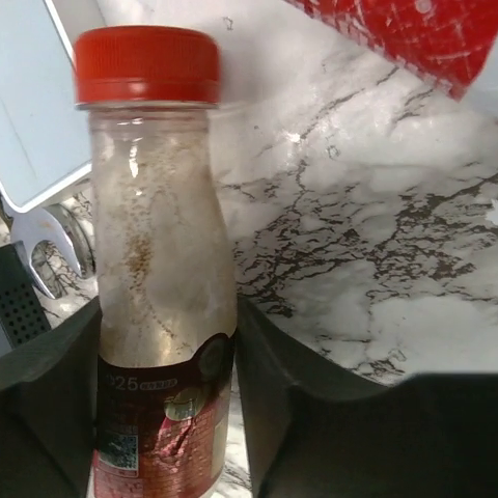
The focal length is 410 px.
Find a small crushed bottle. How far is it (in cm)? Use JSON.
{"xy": [147, 80], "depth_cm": 9.3}
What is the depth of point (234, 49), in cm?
12.3
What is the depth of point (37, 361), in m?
0.086
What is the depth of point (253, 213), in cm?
13.8
